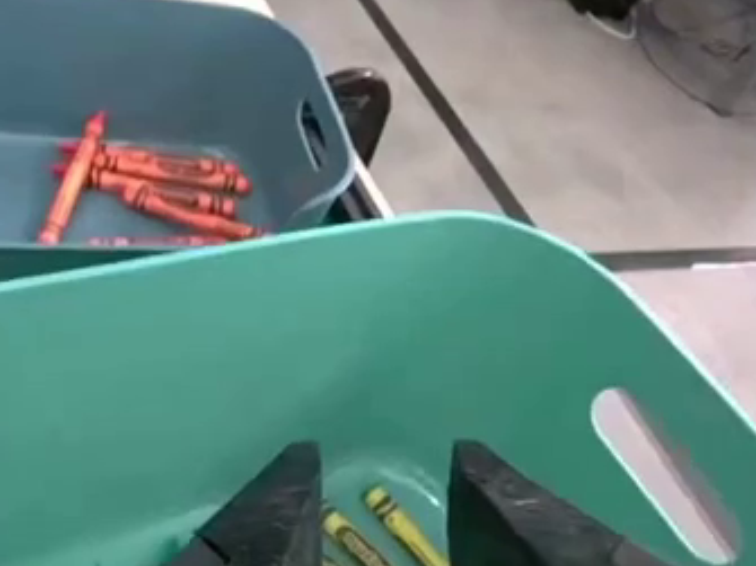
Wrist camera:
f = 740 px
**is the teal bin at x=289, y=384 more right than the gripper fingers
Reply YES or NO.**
NO.

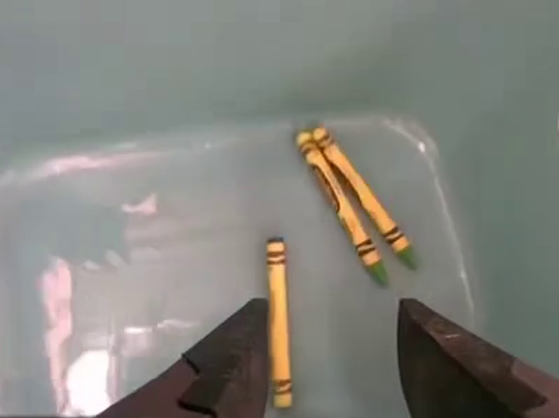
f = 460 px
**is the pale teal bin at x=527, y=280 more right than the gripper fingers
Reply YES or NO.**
YES.

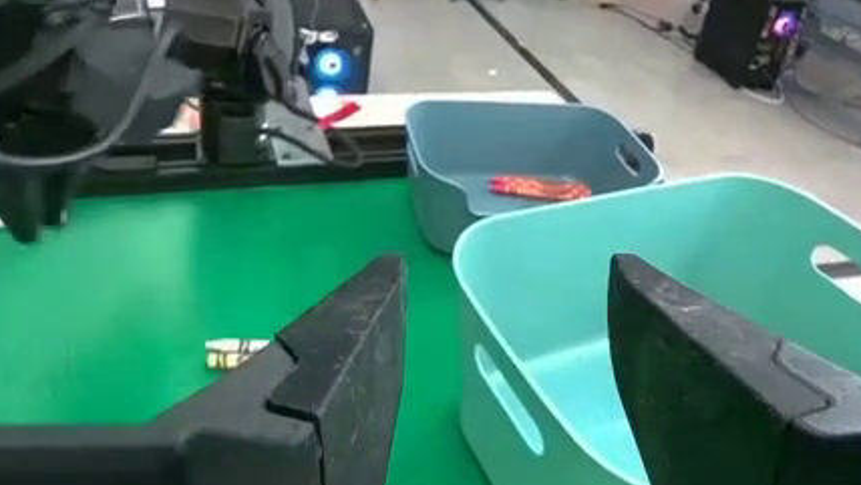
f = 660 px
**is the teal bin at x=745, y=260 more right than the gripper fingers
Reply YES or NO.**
YES.

